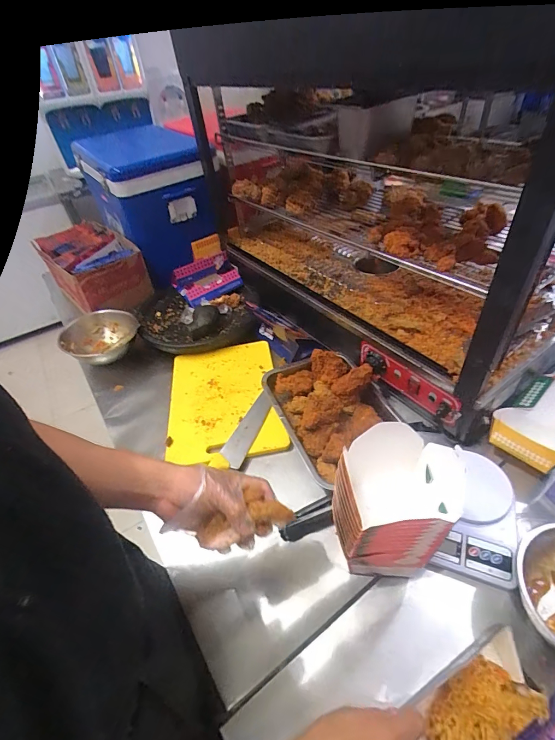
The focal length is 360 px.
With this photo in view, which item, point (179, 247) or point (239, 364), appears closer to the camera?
point (239, 364)

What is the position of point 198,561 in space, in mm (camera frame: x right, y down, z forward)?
(-147, 352, 660)

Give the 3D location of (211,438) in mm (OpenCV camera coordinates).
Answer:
(-134, 140, 729)

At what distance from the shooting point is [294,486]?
25.39 inches

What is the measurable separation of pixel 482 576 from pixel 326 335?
0.55m

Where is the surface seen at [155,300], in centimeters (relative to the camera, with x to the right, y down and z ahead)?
(-35.9, -20.3, 105.1)

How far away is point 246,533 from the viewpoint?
0.42 meters

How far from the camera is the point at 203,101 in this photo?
835mm

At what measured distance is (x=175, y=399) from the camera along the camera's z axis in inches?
32.08

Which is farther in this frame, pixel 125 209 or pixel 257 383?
pixel 125 209

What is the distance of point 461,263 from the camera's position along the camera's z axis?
2.155ft

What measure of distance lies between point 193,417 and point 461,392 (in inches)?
20.58

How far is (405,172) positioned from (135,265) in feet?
2.44

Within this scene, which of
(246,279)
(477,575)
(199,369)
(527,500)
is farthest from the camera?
(246,279)

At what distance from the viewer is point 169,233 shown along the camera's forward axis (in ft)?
3.46

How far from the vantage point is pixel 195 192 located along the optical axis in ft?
3.29

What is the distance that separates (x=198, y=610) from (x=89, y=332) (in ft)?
2.45

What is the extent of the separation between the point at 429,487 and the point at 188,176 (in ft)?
3.14

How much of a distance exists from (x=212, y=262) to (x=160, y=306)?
0.20 m

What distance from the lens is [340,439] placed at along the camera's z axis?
0.66 metres

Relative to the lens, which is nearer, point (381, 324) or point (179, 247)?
point (381, 324)

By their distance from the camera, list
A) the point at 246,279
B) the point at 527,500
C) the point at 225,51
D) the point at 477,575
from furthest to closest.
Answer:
the point at 246,279 → the point at 225,51 → the point at 527,500 → the point at 477,575

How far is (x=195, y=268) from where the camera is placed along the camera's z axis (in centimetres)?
107.6
